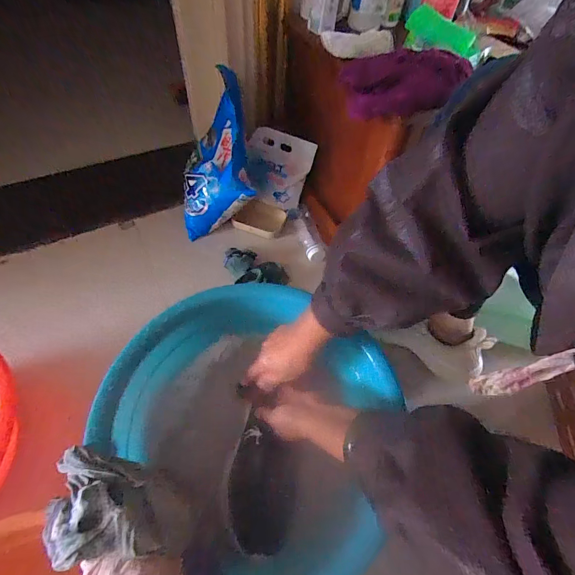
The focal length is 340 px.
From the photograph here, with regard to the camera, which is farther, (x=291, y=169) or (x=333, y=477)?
(x=291, y=169)

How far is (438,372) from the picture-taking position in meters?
0.654

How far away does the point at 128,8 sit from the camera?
797 mm

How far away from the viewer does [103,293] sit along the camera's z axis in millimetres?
763

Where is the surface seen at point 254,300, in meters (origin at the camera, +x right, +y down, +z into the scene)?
(-0.054, 0.021, 0.566)

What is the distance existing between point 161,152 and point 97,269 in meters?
0.443

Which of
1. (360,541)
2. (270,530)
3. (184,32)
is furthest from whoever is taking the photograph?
(184,32)

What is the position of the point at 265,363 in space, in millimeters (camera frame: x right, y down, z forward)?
(-32, 111, 502)

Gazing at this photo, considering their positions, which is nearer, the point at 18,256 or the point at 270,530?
the point at 270,530

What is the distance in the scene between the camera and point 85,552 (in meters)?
0.329

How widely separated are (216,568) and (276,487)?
11.9cm

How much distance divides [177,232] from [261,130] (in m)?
0.309

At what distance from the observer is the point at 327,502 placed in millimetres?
476

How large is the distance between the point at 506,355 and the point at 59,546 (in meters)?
0.764

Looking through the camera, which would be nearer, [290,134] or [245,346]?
[245,346]

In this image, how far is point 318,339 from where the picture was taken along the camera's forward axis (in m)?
0.443

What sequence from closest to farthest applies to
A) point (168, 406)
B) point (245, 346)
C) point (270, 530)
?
1. point (270, 530)
2. point (168, 406)
3. point (245, 346)

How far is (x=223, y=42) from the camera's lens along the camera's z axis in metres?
0.925

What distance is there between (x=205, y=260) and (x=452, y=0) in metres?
0.691

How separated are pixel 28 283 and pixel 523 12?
1214mm

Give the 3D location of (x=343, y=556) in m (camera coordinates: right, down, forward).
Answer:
(0.064, 0.307, 0.394)

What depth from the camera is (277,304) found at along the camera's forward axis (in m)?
0.581

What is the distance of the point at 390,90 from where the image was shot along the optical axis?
0.476 meters
